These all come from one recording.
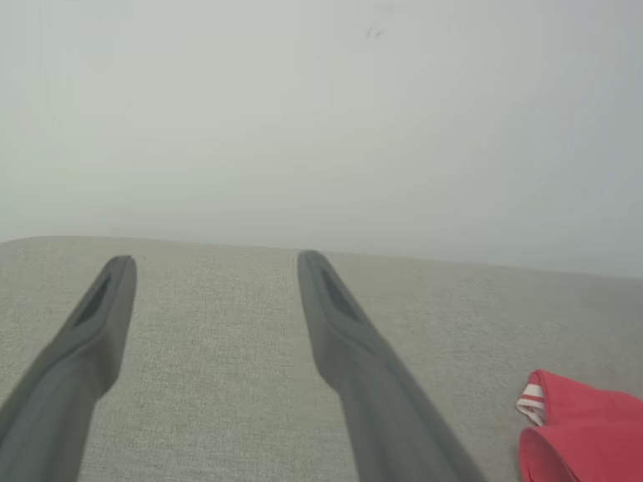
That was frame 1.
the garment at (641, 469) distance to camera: 26.1 centimeters
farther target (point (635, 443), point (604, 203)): Point (604, 203)
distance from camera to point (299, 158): 62.8 centimeters
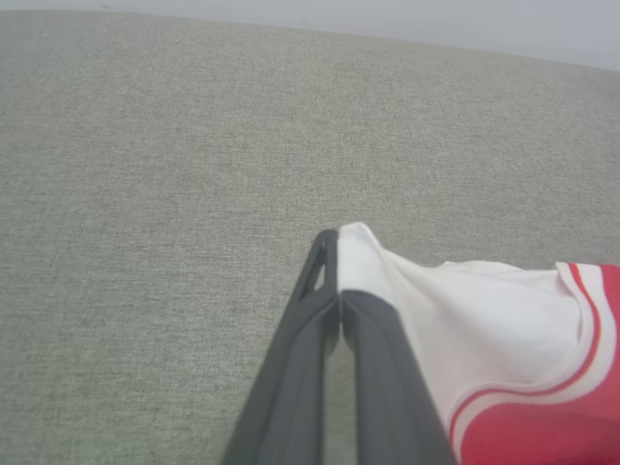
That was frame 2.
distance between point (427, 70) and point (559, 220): 19.0 centimeters
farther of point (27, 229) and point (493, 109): Point (493, 109)
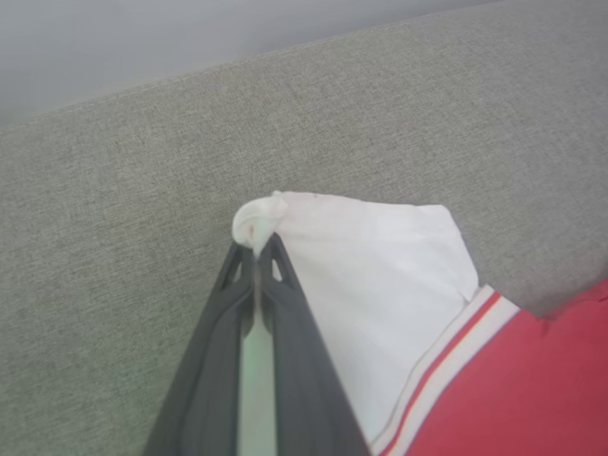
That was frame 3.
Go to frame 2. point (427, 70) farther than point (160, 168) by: 9.7 centimeters
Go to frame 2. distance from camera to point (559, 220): 22.7 centimeters
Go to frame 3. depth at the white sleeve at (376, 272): 15.9 centimeters
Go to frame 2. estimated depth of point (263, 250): 20.8 centimeters
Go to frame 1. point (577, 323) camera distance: 43.5 centimeters
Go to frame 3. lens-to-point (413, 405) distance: 14.6 centimeters
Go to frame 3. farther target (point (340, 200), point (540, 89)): Point (540, 89)
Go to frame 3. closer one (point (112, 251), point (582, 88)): Point (112, 251)
